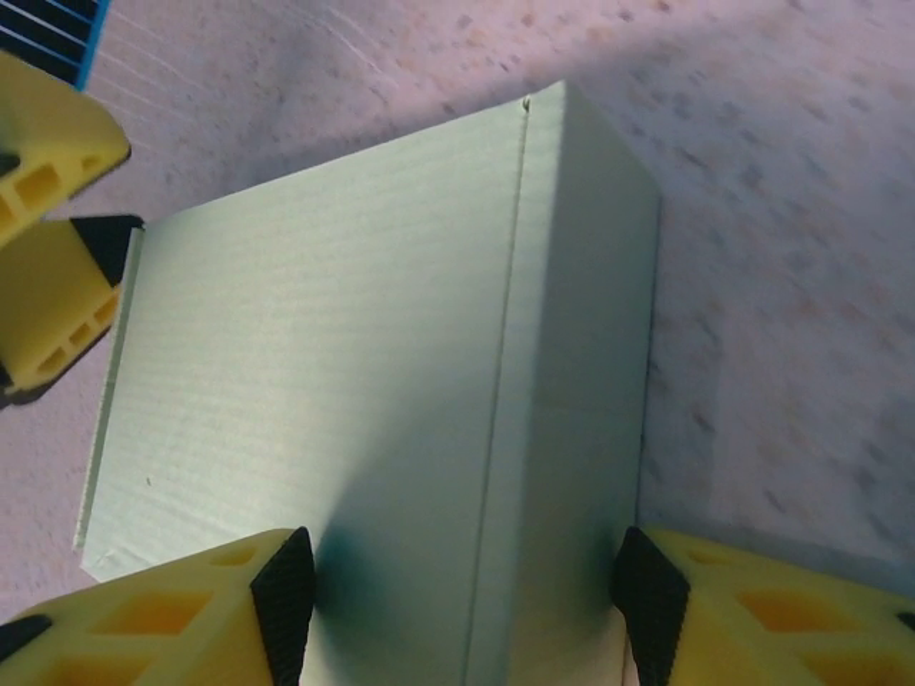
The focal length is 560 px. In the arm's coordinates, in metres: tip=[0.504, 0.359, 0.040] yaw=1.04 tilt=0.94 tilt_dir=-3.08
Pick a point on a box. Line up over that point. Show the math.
Box: pixel (382, 349)
Where the gripper would land: (467, 556)
Error right in the picture ≈ -0.006 m
Error up in the picture ≈ 0.034 m
Picture right, in the arm's axes = (cos(yaw), sin(yaw)) = (cos(1.04), sin(1.04)) = (0.506, 0.862)
Picture up, in the arm's axes = (-sin(yaw), cos(yaw)) = (-0.862, 0.506)
Move = error right × picture right + error up × picture up = -0.006 × (0.506, 0.862) + 0.034 × (-0.862, 0.506) = (-0.032, 0.012) m
Target = tip + move = (0.504, 0.359) + (-0.032, 0.012) = (0.472, 0.371) m
Length of the move = √((-0.032)² + 0.012²) = 0.034 m
Lined up to begin with (within 0.02 m)? 0.034 ≥ 0.02, so no
